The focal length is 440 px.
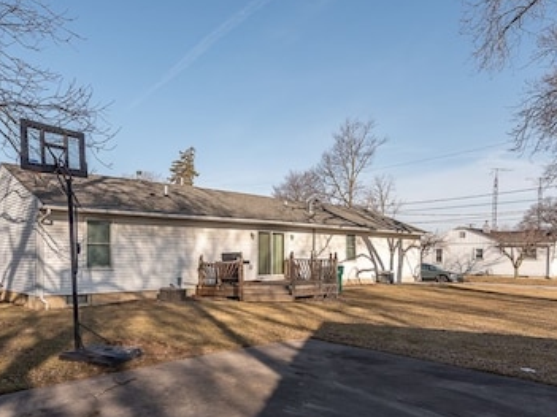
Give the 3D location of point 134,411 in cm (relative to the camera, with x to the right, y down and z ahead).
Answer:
(-164, 230, 462)

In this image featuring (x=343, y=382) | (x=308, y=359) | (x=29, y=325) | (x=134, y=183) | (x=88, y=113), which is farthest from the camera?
(x=134, y=183)

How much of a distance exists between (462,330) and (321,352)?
419 centimetres

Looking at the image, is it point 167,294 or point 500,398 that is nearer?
point 500,398

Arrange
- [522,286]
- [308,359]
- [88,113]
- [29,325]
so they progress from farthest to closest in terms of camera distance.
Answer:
[522,286] > [29,325] > [308,359] > [88,113]

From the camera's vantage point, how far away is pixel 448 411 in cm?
504

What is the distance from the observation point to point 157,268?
547 inches

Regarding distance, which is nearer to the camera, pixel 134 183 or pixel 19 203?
pixel 19 203

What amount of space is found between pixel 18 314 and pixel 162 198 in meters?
6.44

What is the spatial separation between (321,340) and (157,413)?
15.6 feet

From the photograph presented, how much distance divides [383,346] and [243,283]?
6.27 meters

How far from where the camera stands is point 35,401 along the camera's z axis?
15.8 ft

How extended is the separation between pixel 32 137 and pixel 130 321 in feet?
17.7

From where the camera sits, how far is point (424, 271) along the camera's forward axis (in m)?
30.2

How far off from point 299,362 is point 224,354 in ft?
4.21

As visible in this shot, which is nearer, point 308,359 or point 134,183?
point 308,359

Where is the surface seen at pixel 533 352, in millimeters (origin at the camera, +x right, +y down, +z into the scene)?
(4367, 2563, 8161)

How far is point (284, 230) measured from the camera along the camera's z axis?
18.4m

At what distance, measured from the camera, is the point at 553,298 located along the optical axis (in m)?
20.2

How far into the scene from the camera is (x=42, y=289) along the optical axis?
1145 cm

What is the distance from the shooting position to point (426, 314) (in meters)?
12.8

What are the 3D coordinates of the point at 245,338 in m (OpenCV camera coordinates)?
(-0.69, 2.59, 8.54)

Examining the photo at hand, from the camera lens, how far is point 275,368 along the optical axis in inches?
257
